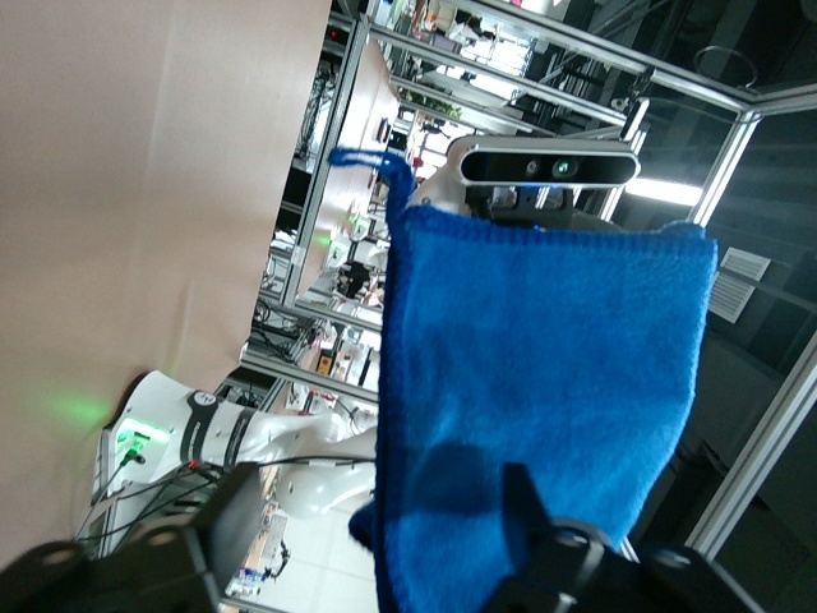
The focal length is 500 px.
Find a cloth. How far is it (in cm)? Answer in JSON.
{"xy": [540, 350], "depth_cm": 15.0}
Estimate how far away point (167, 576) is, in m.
0.10
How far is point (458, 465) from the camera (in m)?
0.15
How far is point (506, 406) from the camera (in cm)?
14.8
